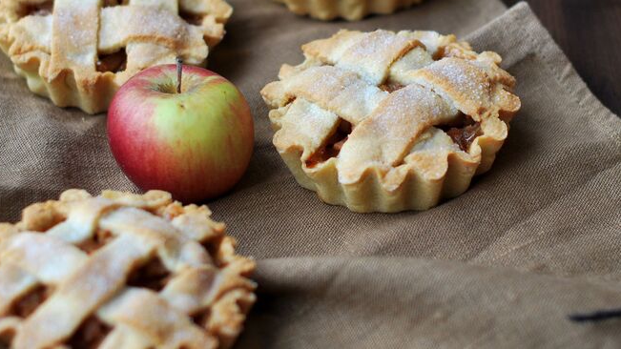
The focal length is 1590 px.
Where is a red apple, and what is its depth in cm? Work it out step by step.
Pixel: (181, 132)
Endpoints: (110, 105), (250, 158)
Apparent size = √((250 - 110)² + (158 - 105)²) = 150 px
True size ≈ 6.4 cm
Distance from the camera = focal length × true size / apparent size = 1590 × 6.4 / 150 = 67.8 cm
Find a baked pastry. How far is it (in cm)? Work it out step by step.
Pixel: (390, 116)
Endpoints: (274, 125), (518, 109)
Apparent size = √((518 - 274)² + (125 - 109)²) = 245 px
True size ≈ 10.6 cm
Distance from the camera = focal length × true size / apparent size = 1590 × 10.6 / 245 = 68.8 cm
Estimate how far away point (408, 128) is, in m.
0.677
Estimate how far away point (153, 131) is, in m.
0.668
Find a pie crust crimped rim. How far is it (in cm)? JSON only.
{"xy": [113, 273], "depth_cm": 59.8}
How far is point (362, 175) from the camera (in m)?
0.664
